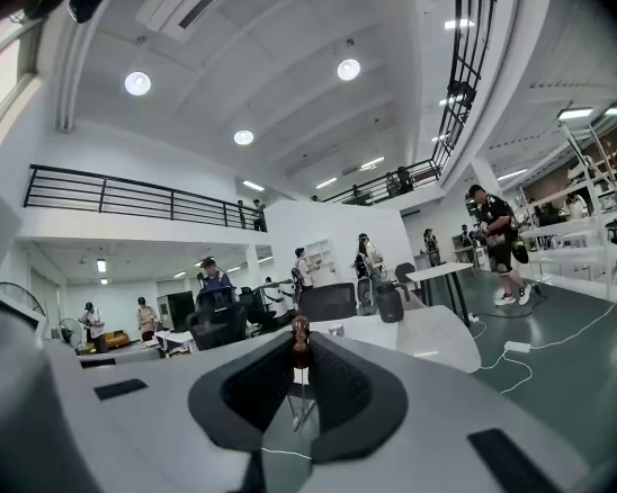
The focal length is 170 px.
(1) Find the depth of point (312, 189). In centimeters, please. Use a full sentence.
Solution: Seen from the camera, point (312, 189) lies at a depth of 881.9 cm.
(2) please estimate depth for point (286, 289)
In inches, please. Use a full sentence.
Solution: Point (286, 289) sits 175.0 in from the camera.
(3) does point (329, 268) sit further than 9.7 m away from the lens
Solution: No.
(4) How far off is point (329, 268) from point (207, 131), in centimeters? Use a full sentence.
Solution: Going straight from point (207, 131) to point (329, 268) covers 568.5 cm.
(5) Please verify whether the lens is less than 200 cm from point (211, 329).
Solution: Yes.
